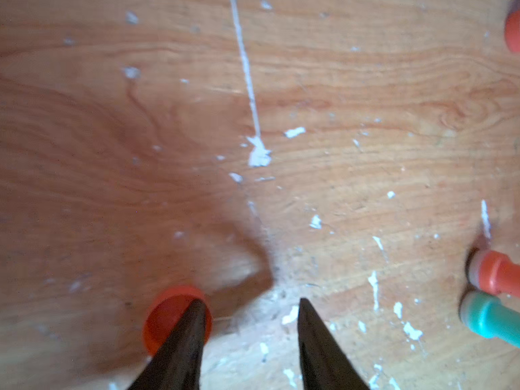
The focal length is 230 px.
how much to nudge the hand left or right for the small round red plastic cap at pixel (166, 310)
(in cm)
left 3.3 cm
